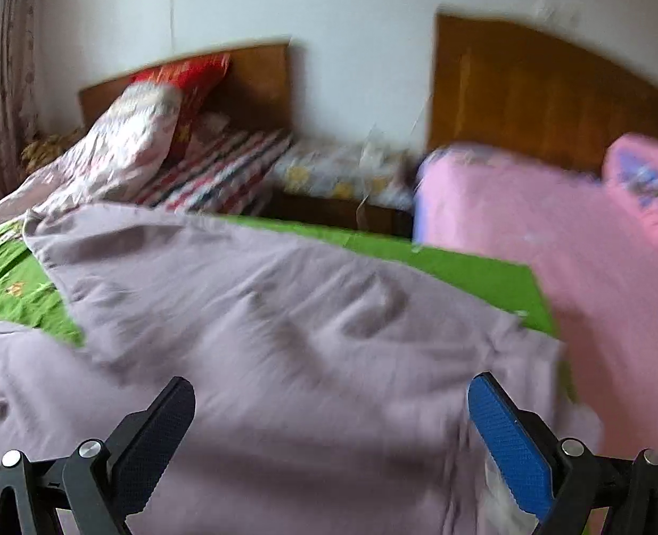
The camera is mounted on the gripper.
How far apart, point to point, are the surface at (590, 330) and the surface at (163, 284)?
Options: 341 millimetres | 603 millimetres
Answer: 603 millimetres
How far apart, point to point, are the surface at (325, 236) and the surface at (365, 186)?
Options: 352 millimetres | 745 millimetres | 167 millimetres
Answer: 745 millimetres
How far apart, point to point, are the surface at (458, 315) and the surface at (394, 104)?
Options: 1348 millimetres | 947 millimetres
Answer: 1348 millimetres
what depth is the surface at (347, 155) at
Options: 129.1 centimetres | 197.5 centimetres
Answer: 129.1 centimetres
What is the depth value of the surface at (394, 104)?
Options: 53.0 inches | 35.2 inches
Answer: 53.0 inches
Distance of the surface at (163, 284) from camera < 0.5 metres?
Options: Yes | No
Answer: Yes
